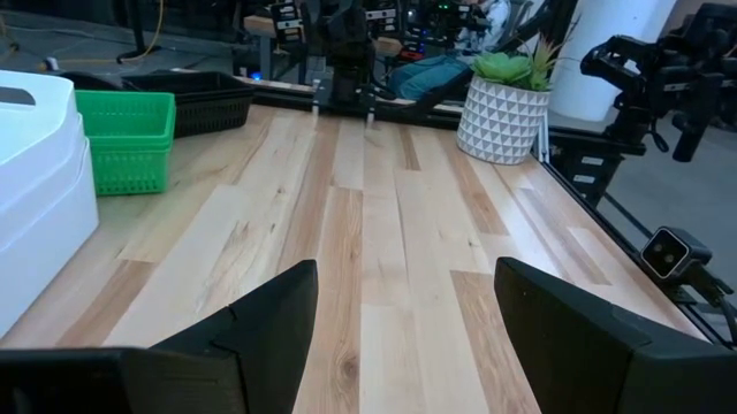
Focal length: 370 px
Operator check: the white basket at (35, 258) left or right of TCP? left
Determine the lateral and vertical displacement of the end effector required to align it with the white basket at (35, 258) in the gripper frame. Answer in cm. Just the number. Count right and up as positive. -25.7, -6.9
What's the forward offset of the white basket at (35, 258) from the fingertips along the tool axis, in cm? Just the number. 14.4
